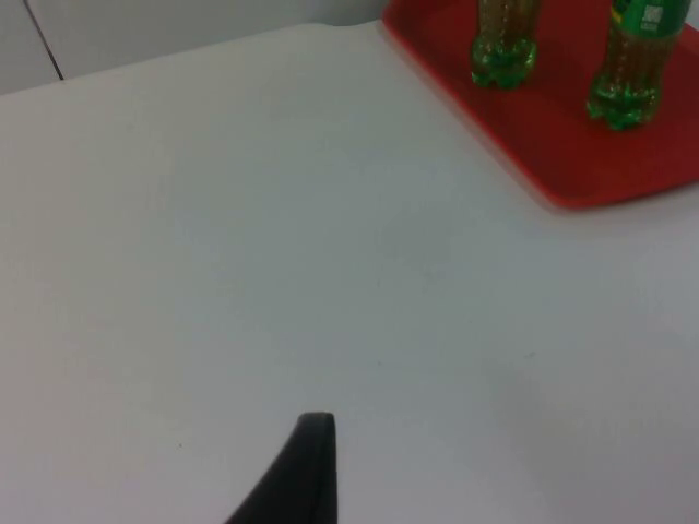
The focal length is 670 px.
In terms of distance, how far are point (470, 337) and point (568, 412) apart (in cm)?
8.0

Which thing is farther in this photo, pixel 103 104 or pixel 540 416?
pixel 103 104

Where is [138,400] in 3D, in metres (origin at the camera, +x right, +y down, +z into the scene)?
(-0.145, 0.085, 0.452)

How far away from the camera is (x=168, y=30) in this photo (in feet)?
2.30

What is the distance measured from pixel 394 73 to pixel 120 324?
14.43 inches

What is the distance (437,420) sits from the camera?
42.9 centimetres

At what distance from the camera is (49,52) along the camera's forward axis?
2.224 ft

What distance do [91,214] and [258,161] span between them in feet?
0.49

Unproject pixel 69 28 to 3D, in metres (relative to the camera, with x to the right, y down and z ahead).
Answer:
(-0.281, -0.242, 0.667)

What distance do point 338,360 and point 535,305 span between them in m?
0.15

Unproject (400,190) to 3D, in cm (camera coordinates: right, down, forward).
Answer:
(3.9, -7.1, 56.7)

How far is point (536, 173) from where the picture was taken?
0.56 meters

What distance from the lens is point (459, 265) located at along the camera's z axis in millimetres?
509

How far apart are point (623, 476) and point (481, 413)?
0.09 metres

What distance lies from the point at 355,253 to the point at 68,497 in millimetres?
258

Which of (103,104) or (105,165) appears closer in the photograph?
(105,165)

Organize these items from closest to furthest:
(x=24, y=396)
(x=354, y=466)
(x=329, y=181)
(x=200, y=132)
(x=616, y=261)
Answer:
(x=354, y=466), (x=24, y=396), (x=616, y=261), (x=329, y=181), (x=200, y=132)

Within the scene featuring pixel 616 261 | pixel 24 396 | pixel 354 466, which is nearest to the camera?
pixel 354 466

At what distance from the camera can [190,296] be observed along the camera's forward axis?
0.51 metres

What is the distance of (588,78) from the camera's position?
25.34 inches

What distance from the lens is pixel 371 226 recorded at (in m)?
0.54

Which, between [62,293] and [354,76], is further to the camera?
[354,76]

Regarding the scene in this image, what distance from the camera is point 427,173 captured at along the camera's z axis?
1.895 feet
